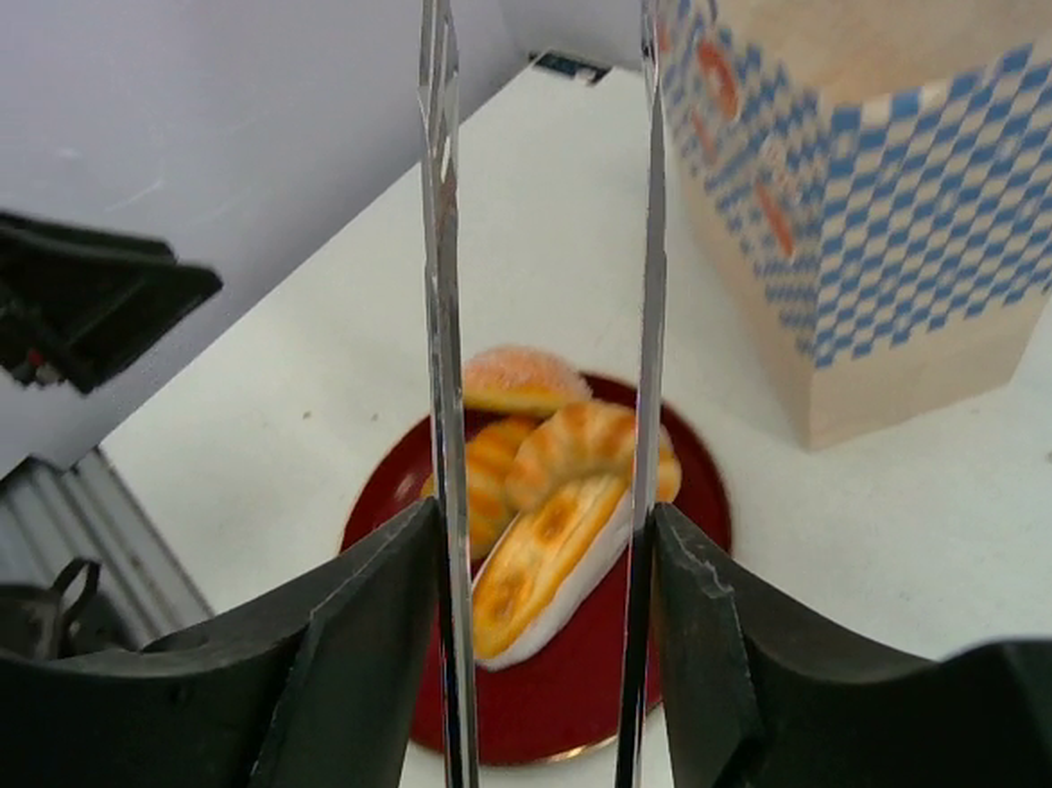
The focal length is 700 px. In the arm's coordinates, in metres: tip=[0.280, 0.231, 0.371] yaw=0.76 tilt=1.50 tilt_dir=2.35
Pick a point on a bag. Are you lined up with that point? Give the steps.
Bag: pixel (896, 199)
Going straight down, the gripper lands at: (697, 785)
Error right in the picture ≈ 0.135 m
Error up in the picture ≈ 0.209 m
Picture right, in the arm's axes = (cos(yaw), sin(yaw)) = (cos(0.76), sin(0.76)) = (0.725, 0.689)
Picture up, in the arm's axes = (-sin(yaw), cos(yaw)) = (-0.689, 0.725)
Move = error right × picture right + error up × picture up = 0.135 × (0.725, 0.689) + 0.209 × (-0.689, 0.725) = (-0.046, 0.245) m
New position = tip + move = (0.280, 0.231) + (-0.046, 0.245) = (0.234, 0.476) m
Length of the move = √((-0.046)² + 0.245²) = 0.249 m
Lined up (within 0.02 m)? 0.249 ≥ 0.02, so no
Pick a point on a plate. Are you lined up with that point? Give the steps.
Plate: pixel (592, 701)
Going straight down, the gripper lands at: (697, 785)
Error right in the picture ≈ -0.064 m
Error up in the picture ≈ 0.051 m
Picture right, in the arm's axes = (cos(yaw), sin(yaw)) = (cos(0.76), sin(0.76)) = (0.725, 0.689)
Picture up, in the arm's axes = (-sin(yaw), cos(yaw)) = (-0.689, 0.725)
Move = error right × picture right + error up × picture up = -0.064 × (0.725, 0.689) + 0.051 × (-0.689, 0.725) = (-0.082, -0.007) m
New position = tip + move = (0.280, 0.231) + (-0.082, -0.007) = (0.198, 0.224) m
Length of the move = √((-0.082)² + (-0.007)²) = 0.082 m
Lined up (within 0.02 m)? 0.082 ≥ 0.02, so no
